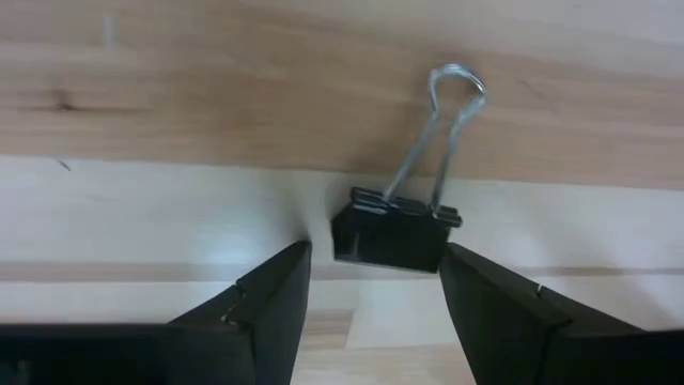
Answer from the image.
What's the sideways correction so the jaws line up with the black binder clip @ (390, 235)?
0.3 cm to the right
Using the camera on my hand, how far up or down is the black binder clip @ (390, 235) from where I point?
0.8 cm up
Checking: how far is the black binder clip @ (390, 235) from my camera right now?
10.3 cm
